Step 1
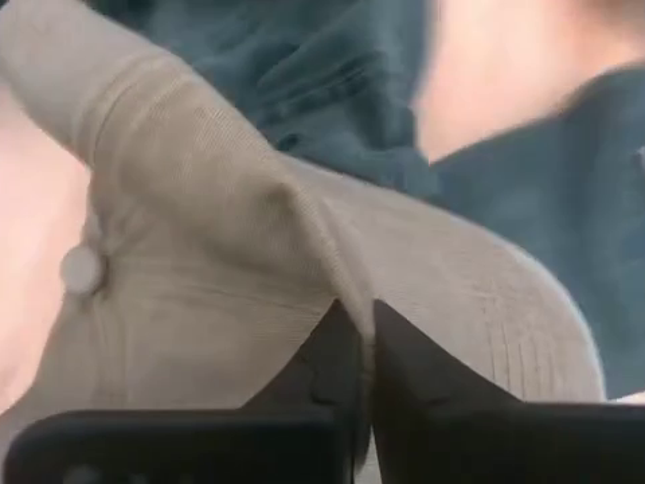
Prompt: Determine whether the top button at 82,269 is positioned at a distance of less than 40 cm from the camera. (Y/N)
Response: Y

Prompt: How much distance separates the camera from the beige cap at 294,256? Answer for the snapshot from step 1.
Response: Looks like 13.5 cm.

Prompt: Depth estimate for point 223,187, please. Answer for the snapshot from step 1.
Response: I'd say 13.3 cm.

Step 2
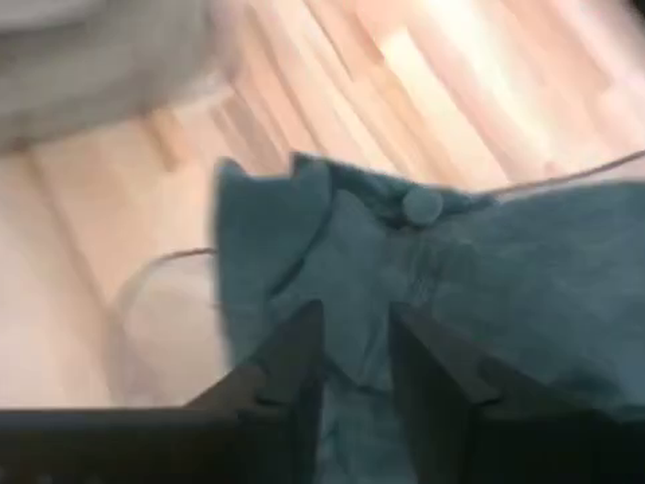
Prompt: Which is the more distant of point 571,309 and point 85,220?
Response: That would be point 85,220.

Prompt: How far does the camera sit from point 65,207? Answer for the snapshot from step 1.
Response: Estimated at 21.5 cm.

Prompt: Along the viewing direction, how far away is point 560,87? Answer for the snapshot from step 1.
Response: That's 27.9 cm.

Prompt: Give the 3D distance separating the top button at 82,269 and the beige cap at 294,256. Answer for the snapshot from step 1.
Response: 9.6 cm or so.

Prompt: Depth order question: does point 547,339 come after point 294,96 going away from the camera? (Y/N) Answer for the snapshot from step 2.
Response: N

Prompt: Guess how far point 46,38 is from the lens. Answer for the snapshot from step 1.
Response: 13.9 cm or so.

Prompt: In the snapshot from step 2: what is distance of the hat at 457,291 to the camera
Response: I'd estimate 15.3 cm.

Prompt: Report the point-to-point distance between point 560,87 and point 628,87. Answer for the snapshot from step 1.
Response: 3.6 cm

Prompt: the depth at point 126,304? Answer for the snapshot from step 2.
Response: The camera is 26.9 cm from point 126,304.

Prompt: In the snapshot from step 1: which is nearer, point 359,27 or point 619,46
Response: That's point 359,27.

